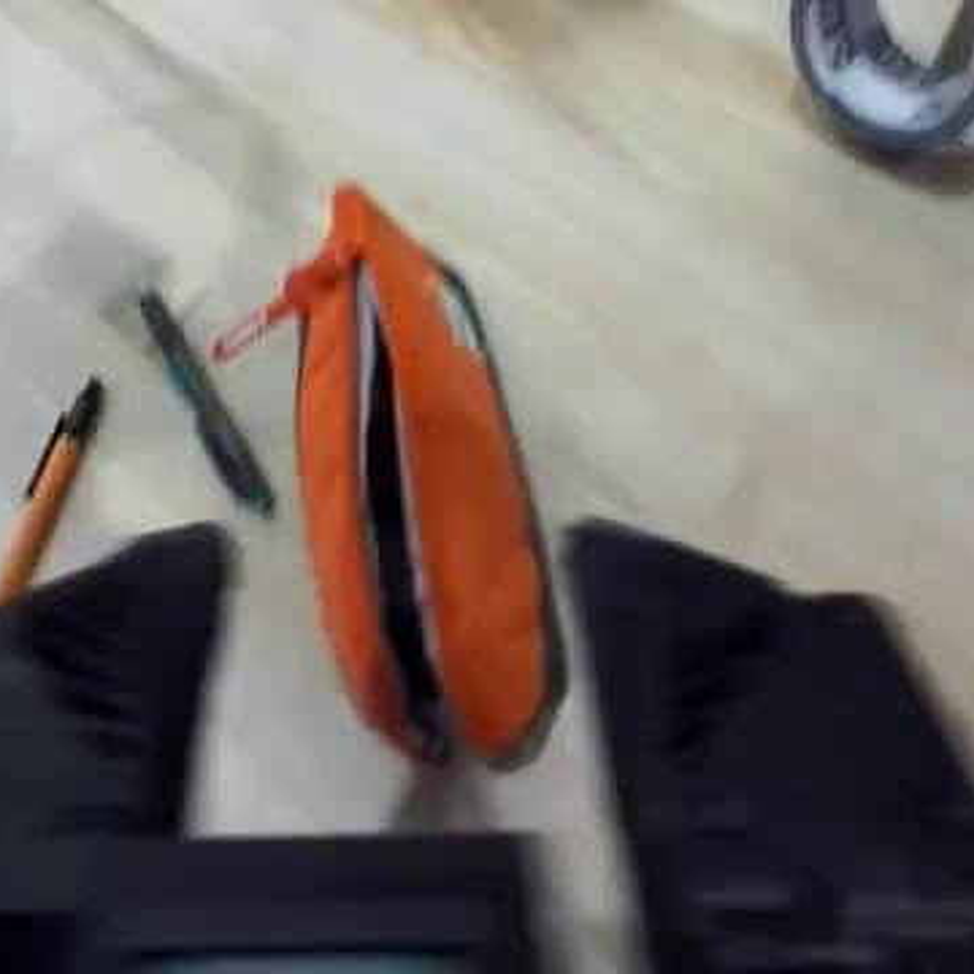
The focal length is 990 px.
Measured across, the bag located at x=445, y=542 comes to 3.4 in.
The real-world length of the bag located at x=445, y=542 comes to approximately 8.0 in.
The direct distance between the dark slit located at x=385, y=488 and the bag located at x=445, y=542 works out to 1.1 in.
